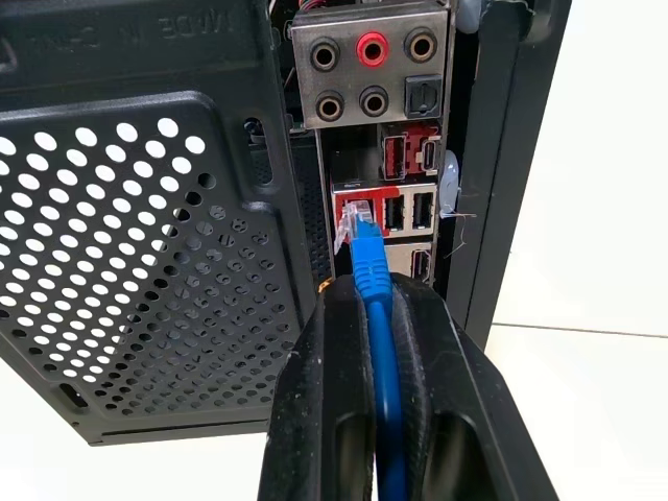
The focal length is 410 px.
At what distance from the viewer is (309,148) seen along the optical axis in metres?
0.116

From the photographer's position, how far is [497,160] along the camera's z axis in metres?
0.116

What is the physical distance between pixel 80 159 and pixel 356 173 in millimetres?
75

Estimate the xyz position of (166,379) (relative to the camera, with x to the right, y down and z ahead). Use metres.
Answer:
(-0.068, 0.053, 0.171)

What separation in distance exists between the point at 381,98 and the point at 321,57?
1.8cm

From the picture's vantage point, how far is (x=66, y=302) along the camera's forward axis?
0.138m

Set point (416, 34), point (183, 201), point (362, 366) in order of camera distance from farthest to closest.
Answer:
1. point (183, 201)
2. point (416, 34)
3. point (362, 366)

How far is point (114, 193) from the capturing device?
114 millimetres

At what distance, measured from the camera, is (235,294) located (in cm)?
14.2

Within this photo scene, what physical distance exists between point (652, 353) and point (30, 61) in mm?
284

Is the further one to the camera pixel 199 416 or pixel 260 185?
pixel 199 416

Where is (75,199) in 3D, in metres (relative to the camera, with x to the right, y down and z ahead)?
(-0.071, -0.014, 0.115)

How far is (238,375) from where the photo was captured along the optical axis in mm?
174

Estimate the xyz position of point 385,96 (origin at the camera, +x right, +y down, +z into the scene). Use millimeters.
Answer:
(14, -39, 104)

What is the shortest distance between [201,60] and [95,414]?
163mm

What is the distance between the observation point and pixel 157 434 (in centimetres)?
19.7

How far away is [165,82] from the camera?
0.096 meters

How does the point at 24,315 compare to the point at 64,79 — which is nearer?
the point at 64,79

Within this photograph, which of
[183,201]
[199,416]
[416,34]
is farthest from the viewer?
[199,416]

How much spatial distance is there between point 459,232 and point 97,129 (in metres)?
0.106

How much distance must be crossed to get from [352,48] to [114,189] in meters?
0.074

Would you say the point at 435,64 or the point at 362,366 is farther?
the point at 435,64

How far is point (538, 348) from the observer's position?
0.737ft
